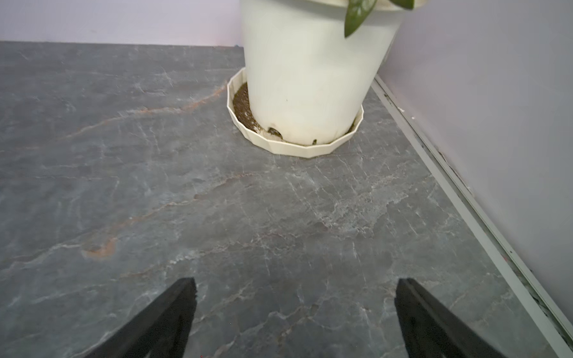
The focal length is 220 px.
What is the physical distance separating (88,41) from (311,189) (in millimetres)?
384

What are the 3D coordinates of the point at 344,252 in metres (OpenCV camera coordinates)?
(0.048, 0.056, 0.178)

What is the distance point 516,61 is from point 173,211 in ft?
1.208

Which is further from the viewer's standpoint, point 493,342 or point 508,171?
point 508,171

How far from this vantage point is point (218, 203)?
192 millimetres

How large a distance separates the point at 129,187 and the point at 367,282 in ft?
0.693

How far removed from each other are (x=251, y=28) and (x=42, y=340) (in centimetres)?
22.9

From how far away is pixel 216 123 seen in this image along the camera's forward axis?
248mm

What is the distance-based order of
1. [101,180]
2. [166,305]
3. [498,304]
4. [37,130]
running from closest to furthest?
[166,305], [498,304], [101,180], [37,130]

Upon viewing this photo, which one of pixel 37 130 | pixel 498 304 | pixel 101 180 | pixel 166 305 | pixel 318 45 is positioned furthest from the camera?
pixel 37 130

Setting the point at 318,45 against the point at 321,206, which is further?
the point at 321,206

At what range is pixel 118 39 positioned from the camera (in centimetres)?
31.9

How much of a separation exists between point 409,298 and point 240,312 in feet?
0.354

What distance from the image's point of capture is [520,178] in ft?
0.721

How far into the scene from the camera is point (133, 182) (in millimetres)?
196

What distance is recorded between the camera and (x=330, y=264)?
172 mm

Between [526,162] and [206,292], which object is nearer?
[206,292]

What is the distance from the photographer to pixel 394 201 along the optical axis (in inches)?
8.31

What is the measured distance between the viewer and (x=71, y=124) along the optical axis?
22.7cm

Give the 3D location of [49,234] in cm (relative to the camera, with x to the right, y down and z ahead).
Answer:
(-17.4, 3.8, 16.6)

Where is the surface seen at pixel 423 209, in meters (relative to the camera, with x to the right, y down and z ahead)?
(0.134, 0.028, 0.209)

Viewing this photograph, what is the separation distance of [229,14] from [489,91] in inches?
14.14

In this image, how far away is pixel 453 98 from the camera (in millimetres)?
281
